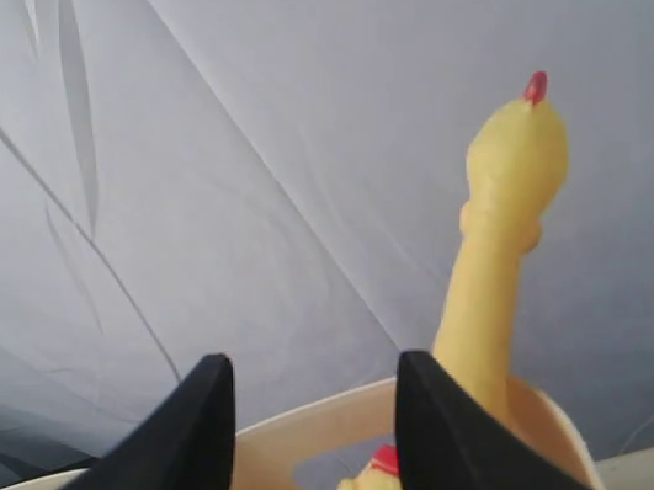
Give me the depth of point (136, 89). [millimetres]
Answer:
370 mm.
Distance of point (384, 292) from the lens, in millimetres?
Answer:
446 mm.
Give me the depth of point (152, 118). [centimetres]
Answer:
38.1 cm.
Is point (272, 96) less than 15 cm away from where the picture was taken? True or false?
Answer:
False.
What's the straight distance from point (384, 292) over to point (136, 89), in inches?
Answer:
8.7 in.
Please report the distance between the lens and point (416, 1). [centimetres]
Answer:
31.6 cm.
